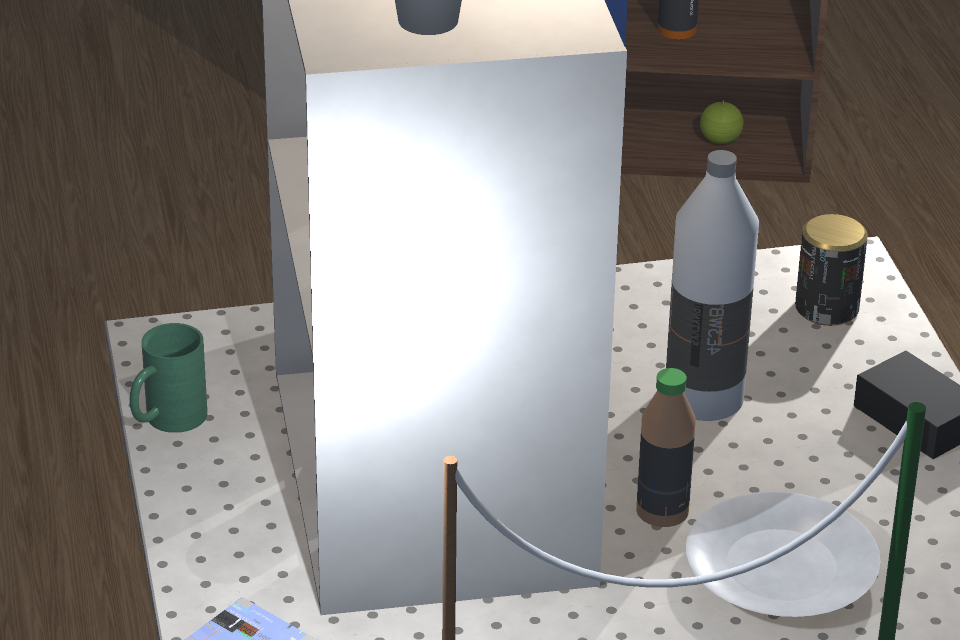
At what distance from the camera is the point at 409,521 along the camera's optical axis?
8.691ft

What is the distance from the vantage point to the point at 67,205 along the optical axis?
4.624m

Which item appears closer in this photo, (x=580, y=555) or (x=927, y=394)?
(x=580, y=555)

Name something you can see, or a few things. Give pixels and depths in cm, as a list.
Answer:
- bottle (666, 453): 276.3 cm

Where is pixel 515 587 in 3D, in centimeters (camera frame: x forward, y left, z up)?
(272.2, -3.6, -26.8)

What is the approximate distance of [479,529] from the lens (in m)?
2.670

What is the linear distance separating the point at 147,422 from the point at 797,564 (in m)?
0.723

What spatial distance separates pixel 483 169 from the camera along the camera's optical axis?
2.430 metres

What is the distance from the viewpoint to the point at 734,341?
9.565 feet

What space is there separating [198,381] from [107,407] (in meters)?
1.274

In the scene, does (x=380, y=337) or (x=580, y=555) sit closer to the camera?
(x=380, y=337)

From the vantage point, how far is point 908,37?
16.870ft

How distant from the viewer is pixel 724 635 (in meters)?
2.683

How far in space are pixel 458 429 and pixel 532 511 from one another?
0.437 feet

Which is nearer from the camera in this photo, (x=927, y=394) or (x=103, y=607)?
(x=927, y=394)

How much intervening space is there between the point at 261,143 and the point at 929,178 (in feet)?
3.850

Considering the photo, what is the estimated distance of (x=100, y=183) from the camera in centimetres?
468.3

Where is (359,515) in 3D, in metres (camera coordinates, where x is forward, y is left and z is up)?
(2.634, 0.117, -0.190)
